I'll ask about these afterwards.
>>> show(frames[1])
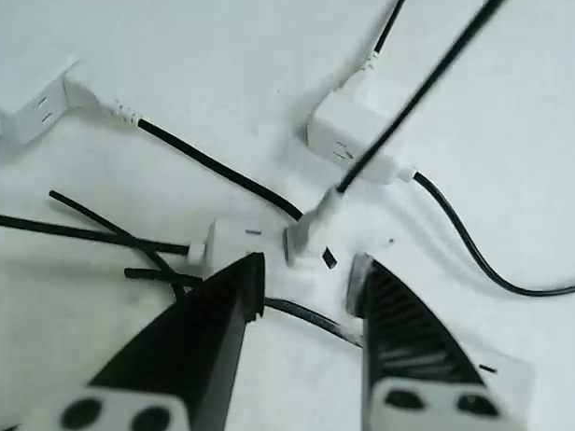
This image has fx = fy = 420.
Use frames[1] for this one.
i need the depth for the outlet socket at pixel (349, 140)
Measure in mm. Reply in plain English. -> 199 millimeters or so.
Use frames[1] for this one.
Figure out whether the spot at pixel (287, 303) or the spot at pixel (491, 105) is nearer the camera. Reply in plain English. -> The spot at pixel (287, 303), it seems.
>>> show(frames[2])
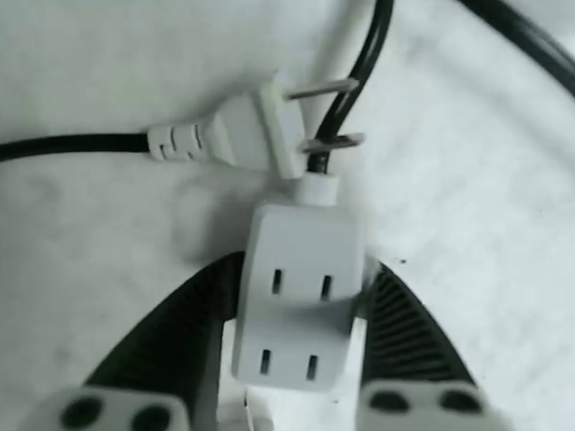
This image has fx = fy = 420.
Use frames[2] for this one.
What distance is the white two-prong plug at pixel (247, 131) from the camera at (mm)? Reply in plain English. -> About 103 millimeters from the camera.
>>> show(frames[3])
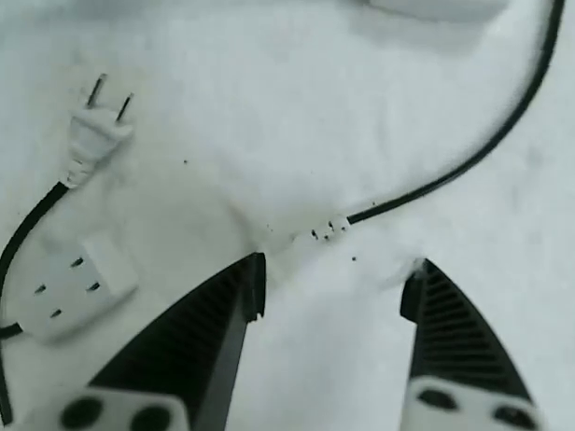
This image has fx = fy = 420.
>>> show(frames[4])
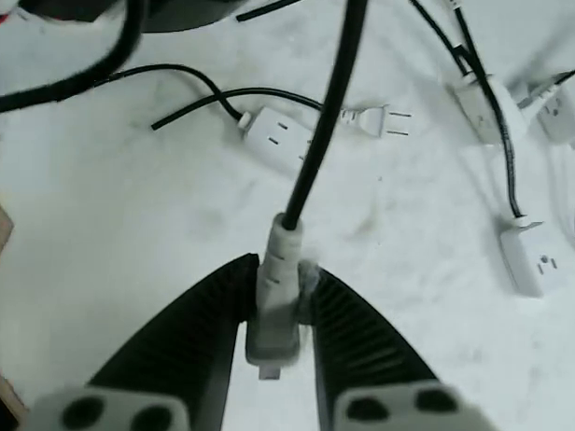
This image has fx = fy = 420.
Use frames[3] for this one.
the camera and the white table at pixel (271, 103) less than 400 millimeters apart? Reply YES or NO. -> YES
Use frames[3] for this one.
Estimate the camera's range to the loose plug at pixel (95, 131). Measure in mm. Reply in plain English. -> Maybe 180 millimeters.
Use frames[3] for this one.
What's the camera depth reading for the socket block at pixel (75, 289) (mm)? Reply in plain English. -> Roughly 198 millimeters.
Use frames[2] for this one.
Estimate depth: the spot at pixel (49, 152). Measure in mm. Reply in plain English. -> Depth: 116 millimeters.
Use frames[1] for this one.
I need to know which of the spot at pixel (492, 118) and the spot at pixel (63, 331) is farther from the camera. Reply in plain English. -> The spot at pixel (492, 118) is the more distant one.
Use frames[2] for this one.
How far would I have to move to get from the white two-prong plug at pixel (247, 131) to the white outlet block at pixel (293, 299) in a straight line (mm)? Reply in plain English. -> About 45 millimeters apart.
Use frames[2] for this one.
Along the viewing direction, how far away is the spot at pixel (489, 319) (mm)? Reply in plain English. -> It's about 133 millimeters away.
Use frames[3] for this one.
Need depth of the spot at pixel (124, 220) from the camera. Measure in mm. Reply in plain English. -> About 192 millimeters from the camera.
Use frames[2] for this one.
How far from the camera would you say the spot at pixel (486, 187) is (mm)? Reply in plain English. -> 120 millimeters.
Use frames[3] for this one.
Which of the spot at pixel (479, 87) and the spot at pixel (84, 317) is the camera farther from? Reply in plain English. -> It's the spot at pixel (84, 317).
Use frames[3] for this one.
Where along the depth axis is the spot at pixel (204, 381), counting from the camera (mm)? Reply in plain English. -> Its depth is about 85 millimeters.
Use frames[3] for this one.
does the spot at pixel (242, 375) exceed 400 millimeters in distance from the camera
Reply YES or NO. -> NO
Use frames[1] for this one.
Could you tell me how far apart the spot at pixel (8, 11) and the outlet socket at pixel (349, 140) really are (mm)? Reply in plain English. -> approx 225 millimeters
